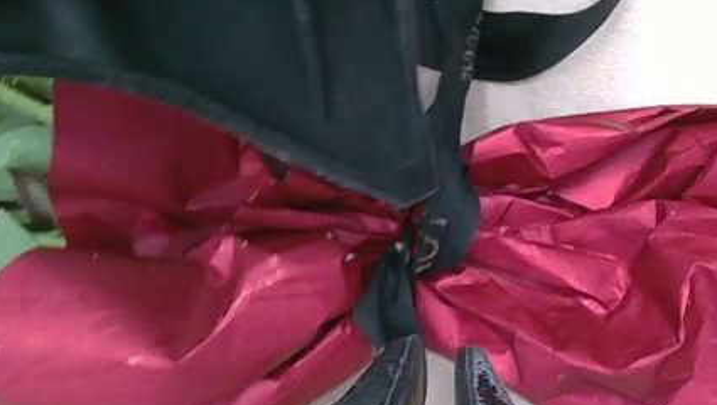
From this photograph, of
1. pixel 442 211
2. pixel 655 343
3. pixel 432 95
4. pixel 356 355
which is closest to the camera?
pixel 655 343

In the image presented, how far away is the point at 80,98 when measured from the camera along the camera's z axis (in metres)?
0.211

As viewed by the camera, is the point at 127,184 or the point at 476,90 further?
the point at 476,90

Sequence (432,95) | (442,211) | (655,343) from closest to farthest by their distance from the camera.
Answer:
(655,343)
(442,211)
(432,95)

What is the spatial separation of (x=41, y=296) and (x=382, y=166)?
0.323 ft

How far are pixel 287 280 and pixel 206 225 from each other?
0.042m

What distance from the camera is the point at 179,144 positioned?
22.4 centimetres

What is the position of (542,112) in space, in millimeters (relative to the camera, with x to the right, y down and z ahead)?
(63, -31, 245)

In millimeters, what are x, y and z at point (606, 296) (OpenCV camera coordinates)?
(67, 25, 189)

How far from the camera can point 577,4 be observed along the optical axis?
0.824 feet

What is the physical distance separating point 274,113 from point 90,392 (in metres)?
0.096

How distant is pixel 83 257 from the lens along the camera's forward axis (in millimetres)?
213

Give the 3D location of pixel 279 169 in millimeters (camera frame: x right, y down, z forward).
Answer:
(-23, -10, 228)

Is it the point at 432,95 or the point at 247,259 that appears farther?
the point at 432,95

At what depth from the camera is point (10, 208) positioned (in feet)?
0.910

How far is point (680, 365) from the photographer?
171 millimetres

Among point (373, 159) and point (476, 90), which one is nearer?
point (373, 159)

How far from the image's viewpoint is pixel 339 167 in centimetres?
16.8

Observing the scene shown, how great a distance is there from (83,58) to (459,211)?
9.9 centimetres

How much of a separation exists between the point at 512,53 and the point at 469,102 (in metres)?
0.023

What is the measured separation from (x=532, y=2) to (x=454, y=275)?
0.111m

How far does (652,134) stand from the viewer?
7.79 inches

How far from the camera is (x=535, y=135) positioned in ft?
0.688
